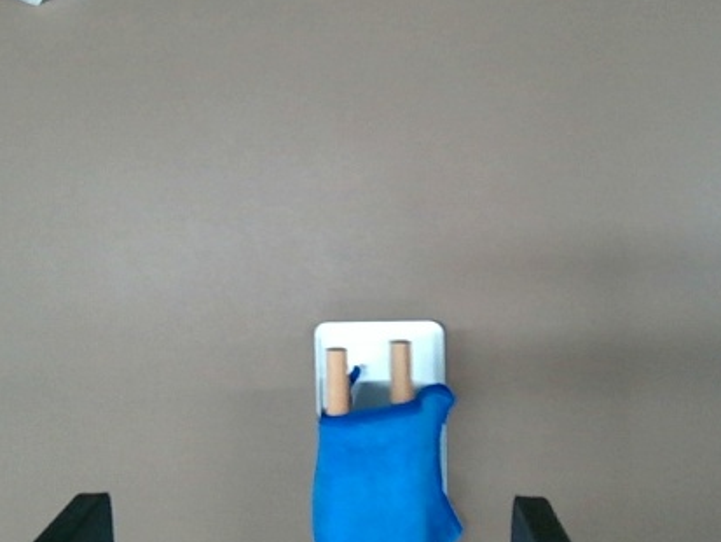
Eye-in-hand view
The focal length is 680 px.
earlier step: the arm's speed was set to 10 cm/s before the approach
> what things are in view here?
blue cloth, white base with wooden pegs, black gripper tips, brownish-grey surface
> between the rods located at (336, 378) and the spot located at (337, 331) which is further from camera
spot located at (337, 331)
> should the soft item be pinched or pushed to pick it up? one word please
pinched
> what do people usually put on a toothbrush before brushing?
toothpaste
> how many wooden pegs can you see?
two pegs
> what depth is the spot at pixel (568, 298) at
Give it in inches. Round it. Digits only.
22
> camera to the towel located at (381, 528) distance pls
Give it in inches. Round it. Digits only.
18
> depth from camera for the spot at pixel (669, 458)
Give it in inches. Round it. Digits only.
21
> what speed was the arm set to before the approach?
the arm was set to 10 cm/s.
